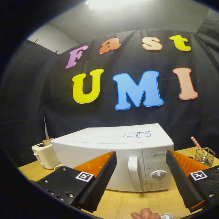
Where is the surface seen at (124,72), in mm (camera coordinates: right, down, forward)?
(93, -309, 679)

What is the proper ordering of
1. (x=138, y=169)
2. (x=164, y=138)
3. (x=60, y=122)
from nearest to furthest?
(x=138, y=169)
(x=164, y=138)
(x=60, y=122)

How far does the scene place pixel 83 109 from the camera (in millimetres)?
787

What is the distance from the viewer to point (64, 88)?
0.884 metres

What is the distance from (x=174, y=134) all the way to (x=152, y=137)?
17.08 inches

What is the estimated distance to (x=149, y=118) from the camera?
60.1 centimetres

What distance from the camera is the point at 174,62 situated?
21.84 inches

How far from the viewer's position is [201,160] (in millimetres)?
224

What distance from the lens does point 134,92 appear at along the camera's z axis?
0.642m

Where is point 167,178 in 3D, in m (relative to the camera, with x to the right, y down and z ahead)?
(0.139, 0.223, 0.175)

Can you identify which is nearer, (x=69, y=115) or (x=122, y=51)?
(x=122, y=51)

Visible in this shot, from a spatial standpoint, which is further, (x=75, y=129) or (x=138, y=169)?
(x=75, y=129)

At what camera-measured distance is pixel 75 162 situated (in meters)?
0.271

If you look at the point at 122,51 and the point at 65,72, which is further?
the point at 65,72

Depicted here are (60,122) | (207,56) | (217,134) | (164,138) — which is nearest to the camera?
(164,138)

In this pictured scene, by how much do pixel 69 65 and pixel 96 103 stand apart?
24.82 inches

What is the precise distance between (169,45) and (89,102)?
0.868 meters

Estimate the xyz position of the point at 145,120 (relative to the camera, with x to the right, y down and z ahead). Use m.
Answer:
(0.229, 0.079, 0.612)

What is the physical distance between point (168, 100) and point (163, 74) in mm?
221

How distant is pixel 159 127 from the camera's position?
0.336 m

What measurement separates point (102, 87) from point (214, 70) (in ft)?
2.893

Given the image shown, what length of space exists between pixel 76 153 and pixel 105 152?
0.338 ft

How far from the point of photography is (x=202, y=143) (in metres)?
0.426
